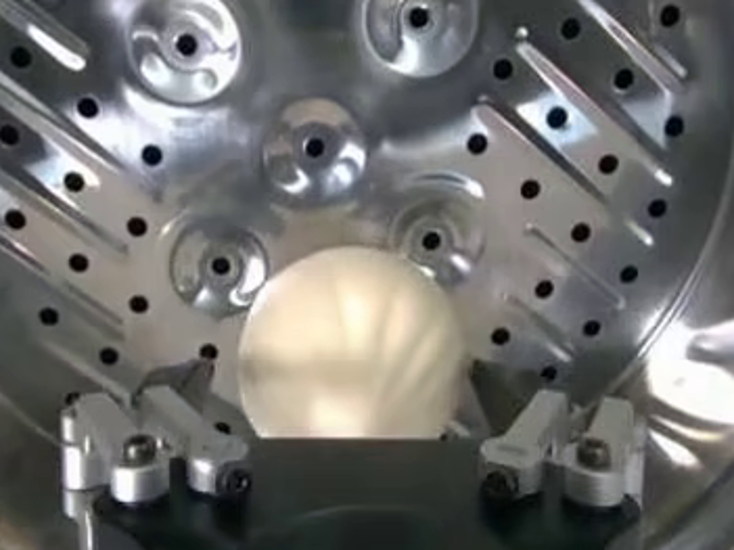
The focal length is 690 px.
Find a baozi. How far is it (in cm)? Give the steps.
Position in the image: (350, 339)
Edge pixels: (239, 342), (463, 342)
Size in the image = 463 − 239 = 224 px
Actual size ≈ 7.9 cm
Depth = focal length × actual size / size in the image = 690 × 7.9 / 224 = 24.3 cm
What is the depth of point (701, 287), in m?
0.23
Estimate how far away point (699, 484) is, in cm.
19.3
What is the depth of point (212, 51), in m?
0.21
